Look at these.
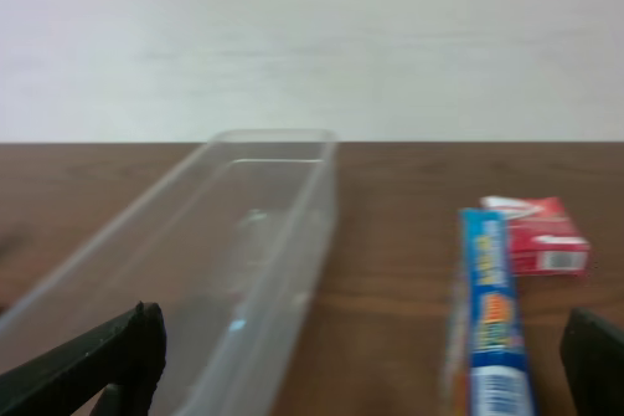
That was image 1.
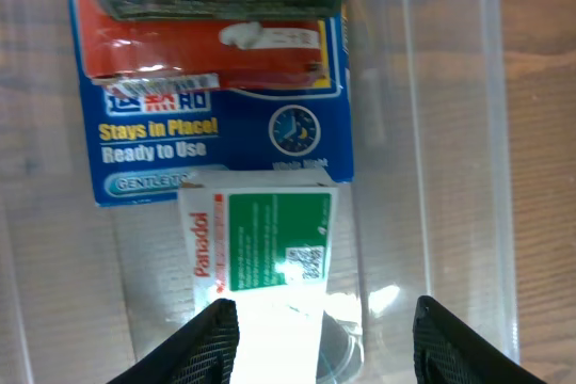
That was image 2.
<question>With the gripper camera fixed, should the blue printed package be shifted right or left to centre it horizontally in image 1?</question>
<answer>left</answer>
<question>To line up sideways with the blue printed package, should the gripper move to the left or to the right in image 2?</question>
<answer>left</answer>
